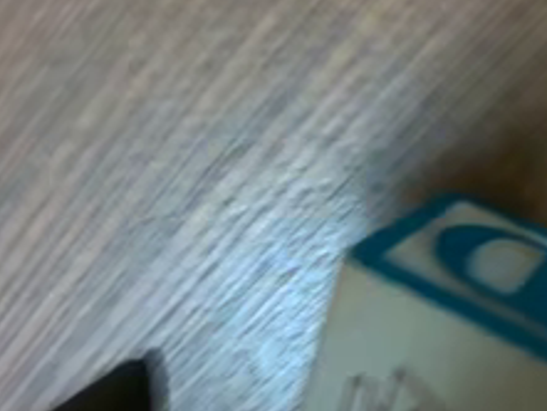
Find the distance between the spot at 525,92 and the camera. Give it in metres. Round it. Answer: Roughly 0.10m from the viewpoint.
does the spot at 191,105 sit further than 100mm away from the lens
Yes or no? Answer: Yes
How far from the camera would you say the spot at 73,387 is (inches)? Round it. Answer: 7in, roughly.
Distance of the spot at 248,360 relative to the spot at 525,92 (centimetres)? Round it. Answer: That's roughly 7cm.
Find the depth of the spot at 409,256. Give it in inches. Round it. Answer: The spot at 409,256 sits about 3in away.
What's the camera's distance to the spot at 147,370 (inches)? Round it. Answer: 4in, roughly.
